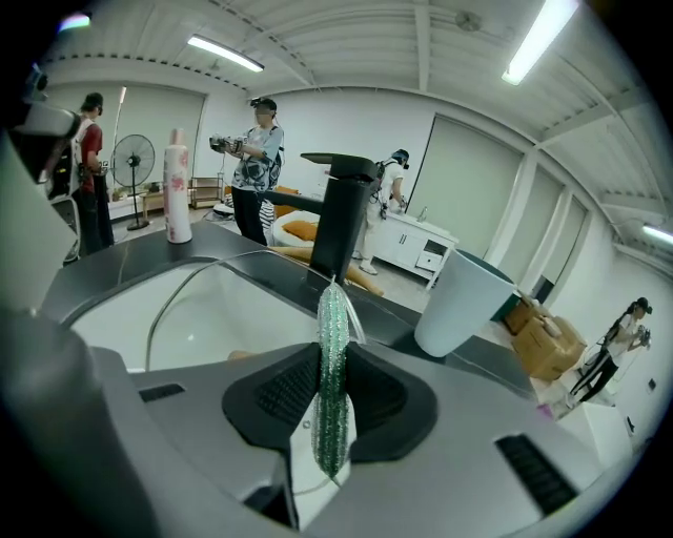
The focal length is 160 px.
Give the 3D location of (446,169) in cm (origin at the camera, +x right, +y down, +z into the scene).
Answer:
(158.5, -143.9, 185.3)

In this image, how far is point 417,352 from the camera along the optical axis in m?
0.176

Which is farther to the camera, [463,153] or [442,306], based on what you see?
[463,153]

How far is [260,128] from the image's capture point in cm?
109.2

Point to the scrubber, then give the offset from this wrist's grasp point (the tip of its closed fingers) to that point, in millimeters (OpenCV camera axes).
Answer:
(333, 379), offset (4, 20, -16)

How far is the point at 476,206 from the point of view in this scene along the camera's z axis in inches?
72.75

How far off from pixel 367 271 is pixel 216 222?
2.591 m

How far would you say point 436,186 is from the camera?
1996 mm

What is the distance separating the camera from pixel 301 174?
2.648m

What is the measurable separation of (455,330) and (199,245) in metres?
0.436

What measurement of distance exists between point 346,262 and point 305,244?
1659mm

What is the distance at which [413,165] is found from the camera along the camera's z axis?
197.7cm

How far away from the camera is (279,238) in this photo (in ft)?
6.112

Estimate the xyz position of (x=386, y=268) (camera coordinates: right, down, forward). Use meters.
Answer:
(0.688, 0.020, 2.236)

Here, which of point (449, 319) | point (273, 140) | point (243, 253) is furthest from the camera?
point (273, 140)

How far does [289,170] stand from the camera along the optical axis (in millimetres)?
2693

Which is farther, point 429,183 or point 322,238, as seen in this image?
point 429,183

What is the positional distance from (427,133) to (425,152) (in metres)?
0.297
